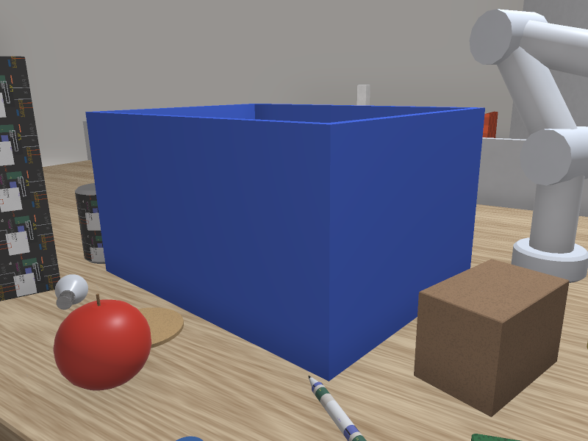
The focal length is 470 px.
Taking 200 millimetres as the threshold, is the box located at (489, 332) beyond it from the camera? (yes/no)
Yes

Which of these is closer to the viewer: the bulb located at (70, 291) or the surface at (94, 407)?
The surface at (94, 407)

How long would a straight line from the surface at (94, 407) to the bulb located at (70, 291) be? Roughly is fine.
Around 200 millimetres

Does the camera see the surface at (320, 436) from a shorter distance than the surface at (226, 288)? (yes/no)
Yes

